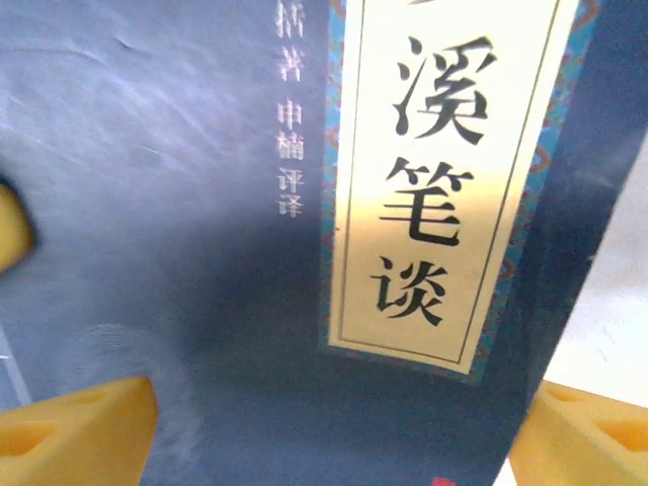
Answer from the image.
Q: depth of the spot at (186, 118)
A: Approximately 69 mm.
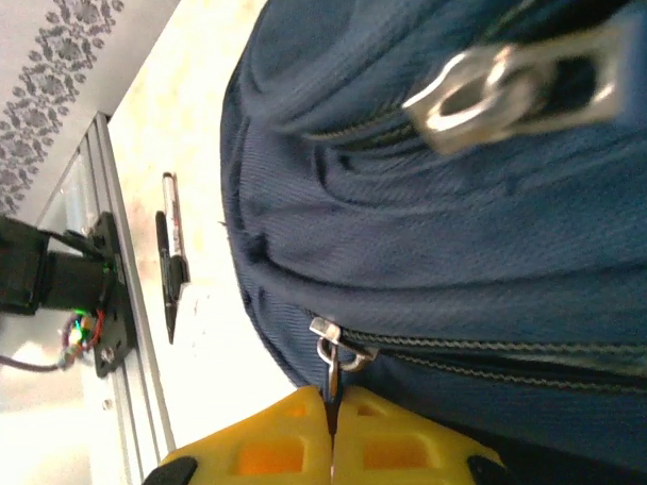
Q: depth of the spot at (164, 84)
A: Approximately 507 mm.
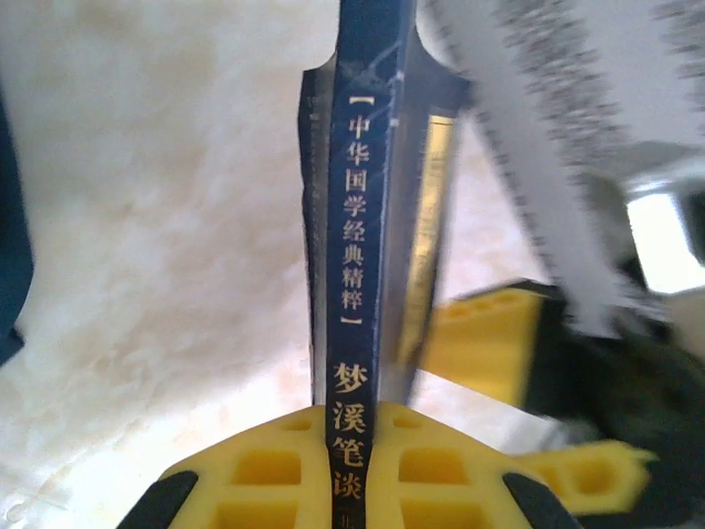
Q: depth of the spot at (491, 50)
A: Approximately 517 mm.
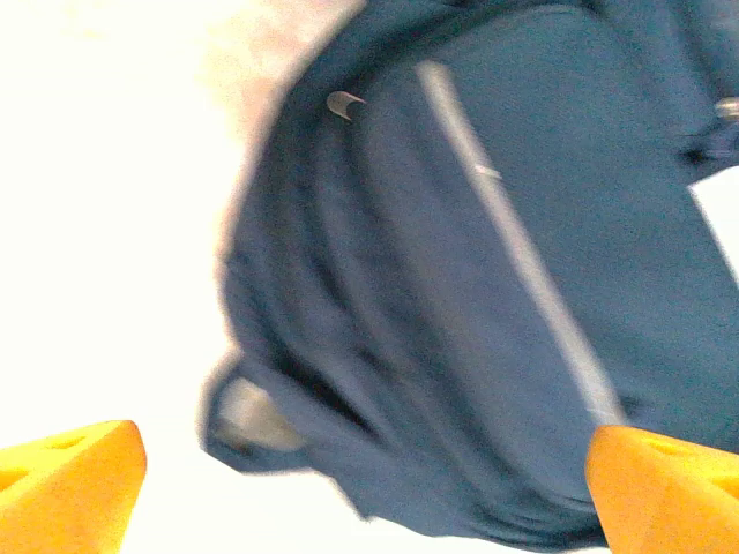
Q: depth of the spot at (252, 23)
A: Approximately 271 mm.
